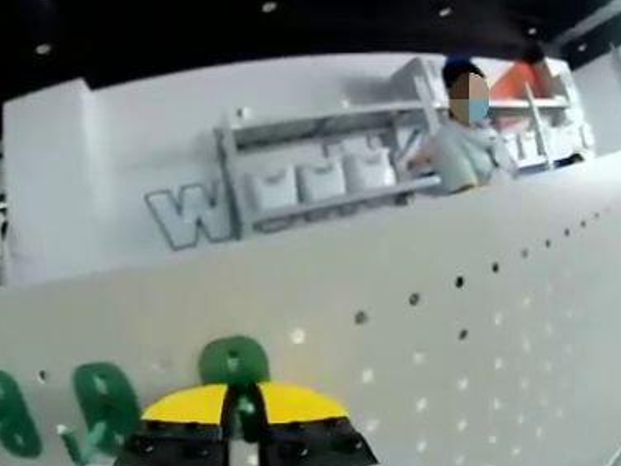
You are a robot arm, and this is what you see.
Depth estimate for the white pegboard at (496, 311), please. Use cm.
15.8

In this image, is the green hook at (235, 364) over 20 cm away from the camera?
Nope.

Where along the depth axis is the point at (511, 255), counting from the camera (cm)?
16.2

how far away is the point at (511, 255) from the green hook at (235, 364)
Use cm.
14.3

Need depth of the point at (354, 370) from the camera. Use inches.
5.3

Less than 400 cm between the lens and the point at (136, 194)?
Yep.

